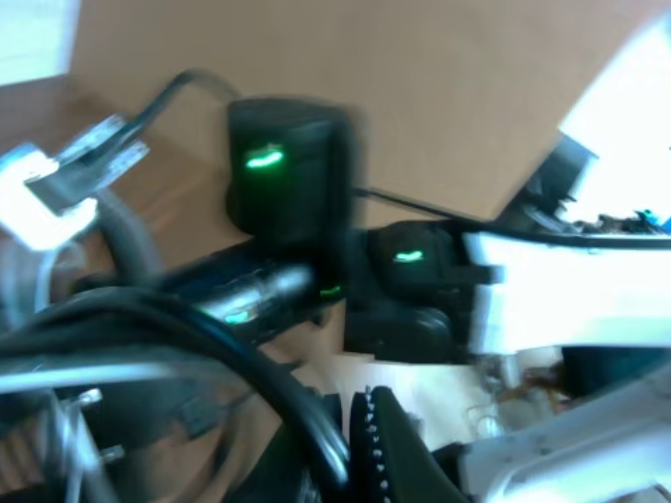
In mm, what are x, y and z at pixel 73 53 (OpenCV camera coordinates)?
(-474, -358, 829)

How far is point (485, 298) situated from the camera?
218 mm

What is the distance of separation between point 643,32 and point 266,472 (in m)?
0.810

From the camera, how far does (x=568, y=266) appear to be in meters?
0.226

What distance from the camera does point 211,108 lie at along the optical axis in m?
0.825

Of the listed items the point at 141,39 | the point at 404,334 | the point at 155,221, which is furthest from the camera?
the point at 141,39

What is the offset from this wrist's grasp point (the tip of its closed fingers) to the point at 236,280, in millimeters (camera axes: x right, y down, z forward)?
(-49, -20, 126)

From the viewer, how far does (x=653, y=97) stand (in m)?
2.552

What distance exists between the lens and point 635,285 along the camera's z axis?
0.216 metres

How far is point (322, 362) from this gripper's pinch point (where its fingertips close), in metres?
0.547

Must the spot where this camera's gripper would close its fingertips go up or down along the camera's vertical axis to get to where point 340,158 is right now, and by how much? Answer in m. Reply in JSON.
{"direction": "up", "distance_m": 0.077}

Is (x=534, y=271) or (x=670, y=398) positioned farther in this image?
(x=670, y=398)

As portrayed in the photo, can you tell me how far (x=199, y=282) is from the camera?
217mm

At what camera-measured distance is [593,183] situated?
2.817 metres

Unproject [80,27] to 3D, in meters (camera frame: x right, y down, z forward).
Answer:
(-0.447, -0.394, 0.803)

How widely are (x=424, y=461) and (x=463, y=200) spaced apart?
79.0 centimetres

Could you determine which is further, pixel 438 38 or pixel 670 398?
pixel 438 38

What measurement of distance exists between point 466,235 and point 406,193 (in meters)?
0.593

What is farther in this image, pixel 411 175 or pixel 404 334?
pixel 411 175

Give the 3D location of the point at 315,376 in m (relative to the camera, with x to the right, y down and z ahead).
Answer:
(-0.026, 0.166, 0.604)

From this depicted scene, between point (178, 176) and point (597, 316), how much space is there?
2.359ft

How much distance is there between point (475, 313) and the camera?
8.72 inches

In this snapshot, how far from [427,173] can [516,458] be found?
55.6 cm

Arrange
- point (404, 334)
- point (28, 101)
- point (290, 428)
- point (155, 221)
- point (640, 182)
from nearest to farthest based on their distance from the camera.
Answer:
point (290, 428) → point (404, 334) → point (155, 221) → point (28, 101) → point (640, 182)

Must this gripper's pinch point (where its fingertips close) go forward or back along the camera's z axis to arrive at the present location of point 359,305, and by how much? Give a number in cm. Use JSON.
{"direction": "forward", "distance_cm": 13.0}

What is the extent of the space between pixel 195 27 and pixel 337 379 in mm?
616

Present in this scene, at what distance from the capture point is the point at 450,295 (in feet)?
0.722
